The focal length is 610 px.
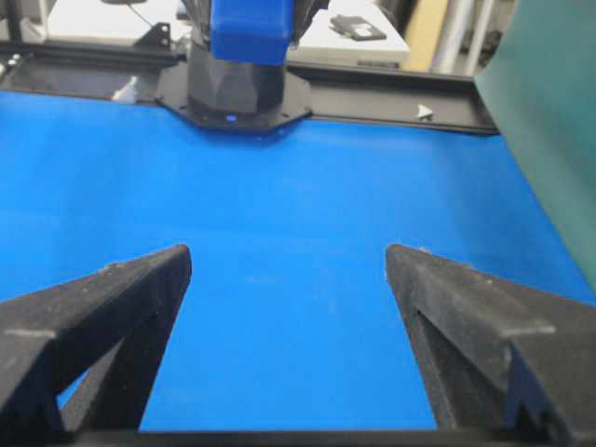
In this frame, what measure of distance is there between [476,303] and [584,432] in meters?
0.029

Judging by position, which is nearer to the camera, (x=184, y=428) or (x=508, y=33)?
(x=184, y=428)

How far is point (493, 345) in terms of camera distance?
93 mm

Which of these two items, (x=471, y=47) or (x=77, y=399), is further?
(x=471, y=47)

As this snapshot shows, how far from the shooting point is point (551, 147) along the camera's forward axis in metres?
0.702

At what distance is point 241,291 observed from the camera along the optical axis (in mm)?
535

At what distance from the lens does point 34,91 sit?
0.758 m

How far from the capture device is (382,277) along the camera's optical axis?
0.575m

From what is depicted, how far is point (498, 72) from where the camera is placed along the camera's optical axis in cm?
88.7

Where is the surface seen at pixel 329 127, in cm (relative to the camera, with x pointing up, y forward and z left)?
(13.4, 77.6, -4.5)

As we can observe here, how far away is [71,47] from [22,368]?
86.9 centimetres

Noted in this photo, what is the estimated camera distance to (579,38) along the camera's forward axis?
68.6 cm

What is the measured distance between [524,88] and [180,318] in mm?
559

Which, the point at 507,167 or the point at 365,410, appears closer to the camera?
the point at 365,410

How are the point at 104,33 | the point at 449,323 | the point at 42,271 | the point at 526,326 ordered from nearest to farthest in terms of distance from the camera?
the point at 526,326 → the point at 449,323 → the point at 42,271 → the point at 104,33

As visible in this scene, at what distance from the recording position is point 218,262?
1.837 ft

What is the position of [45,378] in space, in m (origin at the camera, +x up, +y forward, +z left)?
(-0.020, 0.082, 0.034)

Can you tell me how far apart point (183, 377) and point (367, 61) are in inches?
33.86

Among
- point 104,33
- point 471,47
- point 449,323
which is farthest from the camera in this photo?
point 471,47

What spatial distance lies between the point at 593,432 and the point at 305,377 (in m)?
0.405

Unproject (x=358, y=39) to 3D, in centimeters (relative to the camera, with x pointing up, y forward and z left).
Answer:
(37.2, 117.2, -12.3)

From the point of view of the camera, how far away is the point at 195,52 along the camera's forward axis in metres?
0.737

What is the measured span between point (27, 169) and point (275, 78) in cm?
31.1
